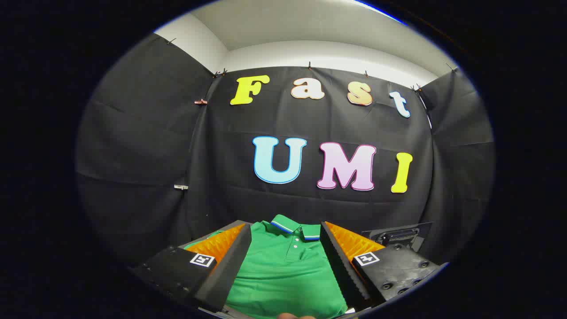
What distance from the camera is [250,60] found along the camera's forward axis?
3.317 ft

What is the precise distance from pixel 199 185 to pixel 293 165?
0.71m

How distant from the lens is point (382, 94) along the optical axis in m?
0.79

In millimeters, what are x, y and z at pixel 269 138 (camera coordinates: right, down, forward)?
(-116, -171, 880)

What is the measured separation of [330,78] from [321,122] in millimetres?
461

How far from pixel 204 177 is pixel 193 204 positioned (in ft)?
0.85

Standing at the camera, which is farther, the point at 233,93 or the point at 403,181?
the point at 233,93

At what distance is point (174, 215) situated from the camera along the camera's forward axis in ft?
2.35

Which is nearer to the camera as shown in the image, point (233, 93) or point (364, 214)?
point (364, 214)

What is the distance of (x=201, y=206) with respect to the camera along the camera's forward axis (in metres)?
0.88

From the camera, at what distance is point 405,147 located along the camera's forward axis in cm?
73.3

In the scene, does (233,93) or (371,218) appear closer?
(371,218)

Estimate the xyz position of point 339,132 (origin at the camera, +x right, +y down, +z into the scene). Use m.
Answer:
(0.322, -0.209, 0.822)

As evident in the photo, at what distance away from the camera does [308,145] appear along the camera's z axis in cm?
84.5

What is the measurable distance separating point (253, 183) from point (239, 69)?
1.17m

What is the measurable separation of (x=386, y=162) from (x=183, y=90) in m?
1.51

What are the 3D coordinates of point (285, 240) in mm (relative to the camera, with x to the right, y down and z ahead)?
(-8, 264, 356)

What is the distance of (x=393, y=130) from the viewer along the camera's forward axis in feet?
2.49

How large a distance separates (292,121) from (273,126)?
126mm

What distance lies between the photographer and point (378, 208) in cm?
73.1

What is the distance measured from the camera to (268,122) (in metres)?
0.89
